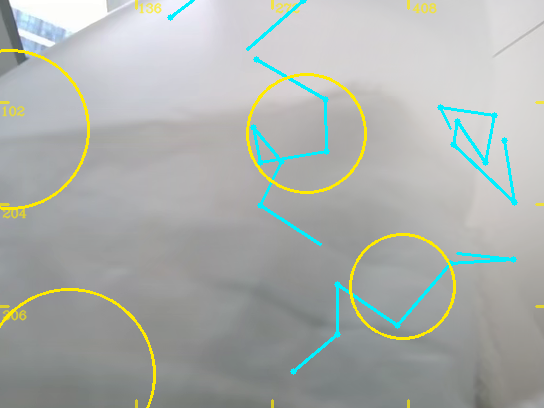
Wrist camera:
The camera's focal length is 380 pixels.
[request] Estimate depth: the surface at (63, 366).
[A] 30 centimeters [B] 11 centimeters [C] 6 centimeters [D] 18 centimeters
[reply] B
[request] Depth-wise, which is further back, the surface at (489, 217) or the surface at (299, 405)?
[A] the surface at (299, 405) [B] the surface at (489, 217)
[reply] B
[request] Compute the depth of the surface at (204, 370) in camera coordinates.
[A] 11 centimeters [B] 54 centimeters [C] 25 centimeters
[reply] A
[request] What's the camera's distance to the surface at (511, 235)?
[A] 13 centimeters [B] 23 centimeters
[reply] A
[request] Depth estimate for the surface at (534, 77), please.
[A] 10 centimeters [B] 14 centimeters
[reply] B
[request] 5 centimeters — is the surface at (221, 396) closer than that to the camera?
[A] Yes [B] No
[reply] B
